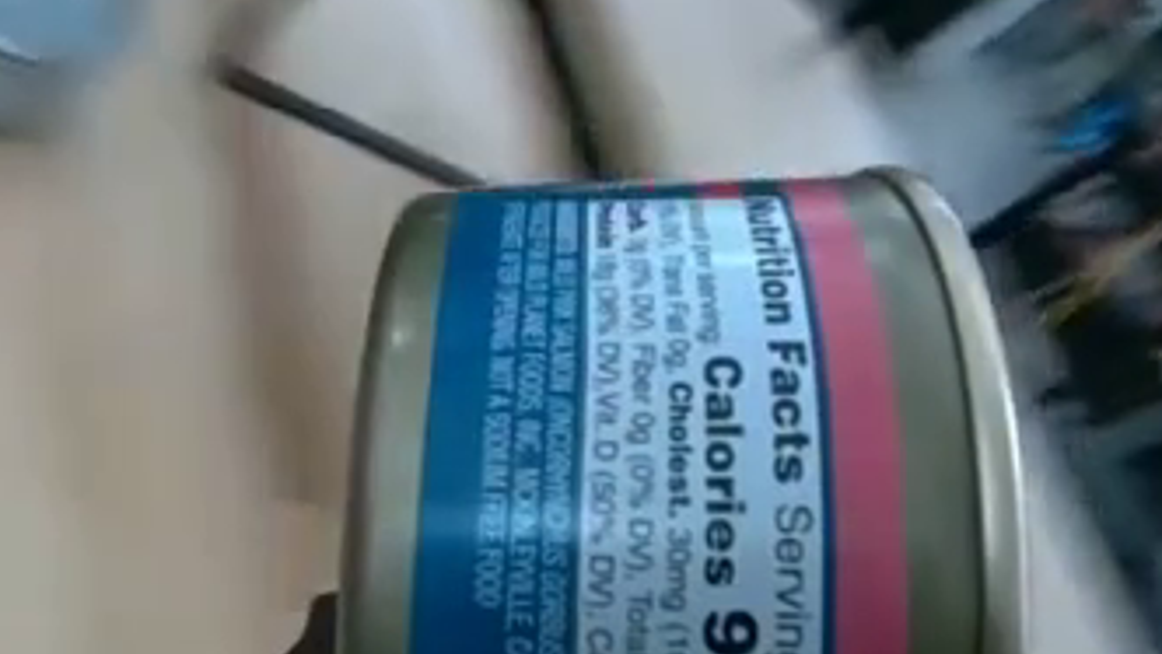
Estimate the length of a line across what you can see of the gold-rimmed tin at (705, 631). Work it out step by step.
True size ≈ 4.6 cm
Opposite edges: (348, 631), (1020, 631)
Apparent size = 1020 − 348 = 672 px
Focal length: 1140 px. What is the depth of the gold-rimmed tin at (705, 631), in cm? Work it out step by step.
Distance from the camera = focal length × true size / apparent size = 1140 × 4.6 / 672 = 7.8 cm
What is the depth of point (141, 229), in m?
0.346
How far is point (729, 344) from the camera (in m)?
0.084
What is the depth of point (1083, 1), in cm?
334.4
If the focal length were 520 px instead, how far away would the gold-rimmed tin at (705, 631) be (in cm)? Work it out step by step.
Distance from the camera = focal length × true size / apparent size = 520 × 4.6 / 672 = 3.6 cm
